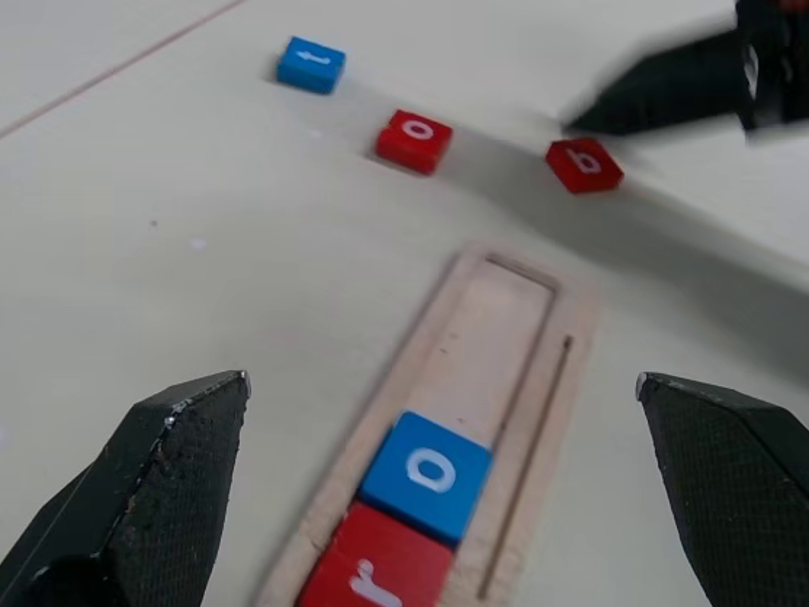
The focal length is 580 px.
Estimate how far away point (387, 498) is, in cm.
15.6
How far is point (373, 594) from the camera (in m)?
0.142
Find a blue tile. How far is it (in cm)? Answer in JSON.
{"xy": [426, 478], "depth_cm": 16.2}
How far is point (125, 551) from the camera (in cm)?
6.1
